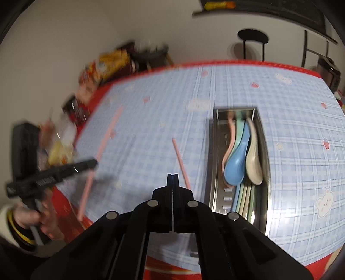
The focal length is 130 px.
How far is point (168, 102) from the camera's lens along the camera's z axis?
15.23 inches

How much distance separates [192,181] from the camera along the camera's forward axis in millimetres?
240

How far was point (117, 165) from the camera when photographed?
0.33m

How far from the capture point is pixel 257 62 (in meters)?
0.37

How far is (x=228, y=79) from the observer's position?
0.36m

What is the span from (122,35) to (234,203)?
1.55 metres

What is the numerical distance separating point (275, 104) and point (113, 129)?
495 mm

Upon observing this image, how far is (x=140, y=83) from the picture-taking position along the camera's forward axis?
0.53 meters

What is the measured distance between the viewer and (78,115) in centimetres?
49.8

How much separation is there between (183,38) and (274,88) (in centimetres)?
103.0

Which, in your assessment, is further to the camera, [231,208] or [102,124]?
[102,124]

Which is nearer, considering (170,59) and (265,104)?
(265,104)

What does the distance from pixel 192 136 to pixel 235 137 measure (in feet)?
0.32

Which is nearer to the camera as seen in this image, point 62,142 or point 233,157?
point 233,157

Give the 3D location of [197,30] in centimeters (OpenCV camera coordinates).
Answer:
(22.1, -97.3, 81.8)

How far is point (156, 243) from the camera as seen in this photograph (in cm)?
19.4

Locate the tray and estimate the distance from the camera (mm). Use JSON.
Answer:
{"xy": [218, 150], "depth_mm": 221}

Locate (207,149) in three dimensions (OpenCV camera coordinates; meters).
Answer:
(0.073, 0.013, 0.264)
